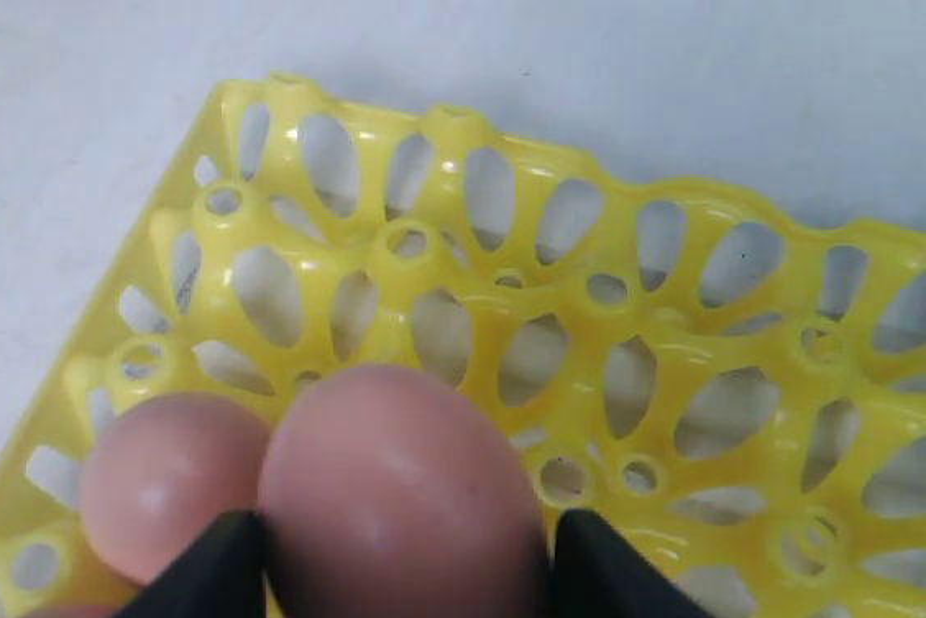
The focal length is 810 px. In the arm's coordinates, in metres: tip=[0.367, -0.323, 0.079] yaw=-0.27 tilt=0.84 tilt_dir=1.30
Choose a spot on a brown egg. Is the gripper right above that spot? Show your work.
Brown egg: pixel (398, 502)
Spot straight below the gripper: (409, 573)
Offset right in the image ≈ -0.002 m
Offset up in the image ≈ 0.006 m
Image right, in the arm's axes = (cos(yaw), sin(yaw)) = (cos(-0.27), sin(-0.27)) = (0.964, -0.267)
Image up, in the arm's axes = (-sin(yaw), cos(yaw)) = (0.267, 0.964)
Move = offset right * image right + offset up * image up = -0.002 * (0.964, -0.267) + 0.006 * (0.267, 0.964) = (0.000, 0.006) m
Goal = tip + move = (0.367, -0.323) + (0.000, 0.006) = (0.367, -0.317) m
Distance to move = sqrt(0.000^2 + 0.006^2) = 0.006 m
Lined up (within 0.02 m)? 0.006 < 0.02, so yes
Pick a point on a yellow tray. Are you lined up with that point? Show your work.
Yellow tray: pixel (698, 362)
Spot straight below the gripper: (409, 573)
Offset right in the image ≈ 0.071 m
Offset up in the image ≈ 0.063 m
Image right, in the arm's axes = (cos(yaw), sin(yaw)) = (cos(-0.27), sin(-0.27)) = (0.964, -0.267)
Image up, in the arm's axes = (-sin(yaw), cos(yaw)) = (0.267, 0.964)
Move = offset right * image right + offset up * image up = 0.071 * (0.964, -0.267) + 0.063 * (0.267, 0.964) = (0.085, 0.042) m
Goal = tip + move = (0.367, -0.323) + (0.085, 0.042) = (0.452, -0.281) m
Distance to move = sqrt(0.085^2 + 0.042^2) = 0.095 m
Lined up (within 0.02 m)? 0.095 >= 0.02, so no
